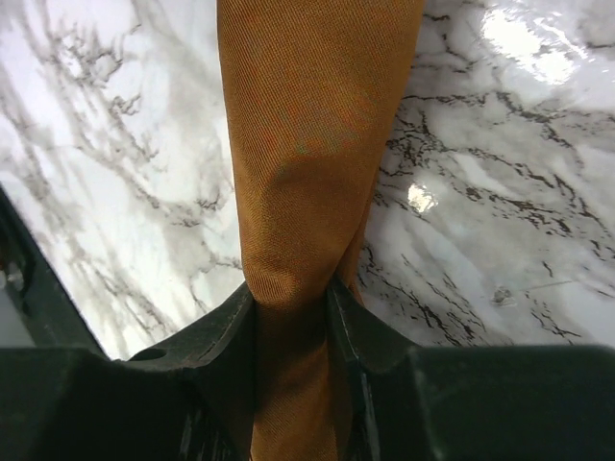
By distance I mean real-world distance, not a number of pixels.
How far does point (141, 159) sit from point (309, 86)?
0.501 feet

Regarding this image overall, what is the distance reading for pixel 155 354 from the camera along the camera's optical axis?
73mm

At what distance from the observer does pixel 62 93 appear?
258mm

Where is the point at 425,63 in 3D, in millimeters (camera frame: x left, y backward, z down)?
(-36, -116, -52)

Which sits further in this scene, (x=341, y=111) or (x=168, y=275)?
(x=168, y=275)

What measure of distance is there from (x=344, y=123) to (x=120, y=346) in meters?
0.273

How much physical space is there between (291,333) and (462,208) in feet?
0.222

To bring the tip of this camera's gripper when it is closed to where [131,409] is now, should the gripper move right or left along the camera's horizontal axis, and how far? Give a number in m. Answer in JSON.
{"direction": "left", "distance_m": 0.016}

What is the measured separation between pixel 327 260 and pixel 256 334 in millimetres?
34

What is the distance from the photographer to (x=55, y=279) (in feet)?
1.132

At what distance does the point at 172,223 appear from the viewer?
0.702ft

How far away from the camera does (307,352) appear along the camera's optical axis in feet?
0.420

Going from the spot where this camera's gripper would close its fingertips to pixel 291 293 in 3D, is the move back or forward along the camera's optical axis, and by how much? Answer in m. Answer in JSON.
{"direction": "back", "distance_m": 0.034}

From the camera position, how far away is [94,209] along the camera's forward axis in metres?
0.267

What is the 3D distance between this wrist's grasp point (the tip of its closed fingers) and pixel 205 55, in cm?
11.0

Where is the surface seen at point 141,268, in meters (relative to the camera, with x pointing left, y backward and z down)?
(0.110, -0.245, 0.023)

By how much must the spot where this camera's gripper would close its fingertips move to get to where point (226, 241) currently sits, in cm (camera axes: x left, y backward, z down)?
(3.6, -4.0, -1.5)

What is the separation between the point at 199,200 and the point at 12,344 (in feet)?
1.468

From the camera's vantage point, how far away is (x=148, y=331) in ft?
0.853

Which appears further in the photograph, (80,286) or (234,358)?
(80,286)

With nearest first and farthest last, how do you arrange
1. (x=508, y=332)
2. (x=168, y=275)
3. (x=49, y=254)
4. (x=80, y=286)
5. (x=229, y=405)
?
(x=229, y=405)
(x=508, y=332)
(x=168, y=275)
(x=80, y=286)
(x=49, y=254)

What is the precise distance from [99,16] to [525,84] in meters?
0.225

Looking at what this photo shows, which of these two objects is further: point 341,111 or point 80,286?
point 80,286

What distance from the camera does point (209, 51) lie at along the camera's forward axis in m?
0.168

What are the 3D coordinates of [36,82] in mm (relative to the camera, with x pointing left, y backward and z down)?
(205, -279, -112)

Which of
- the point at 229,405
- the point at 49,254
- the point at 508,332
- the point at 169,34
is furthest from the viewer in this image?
the point at 49,254

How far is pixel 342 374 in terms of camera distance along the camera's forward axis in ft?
0.260
